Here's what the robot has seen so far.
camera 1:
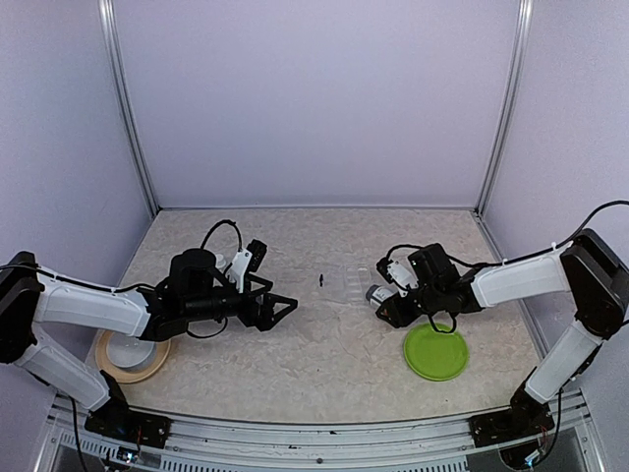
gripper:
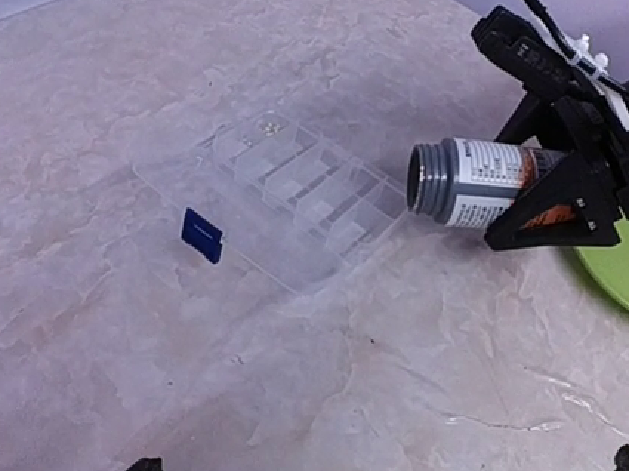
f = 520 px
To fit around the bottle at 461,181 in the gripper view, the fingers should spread 7 cm.
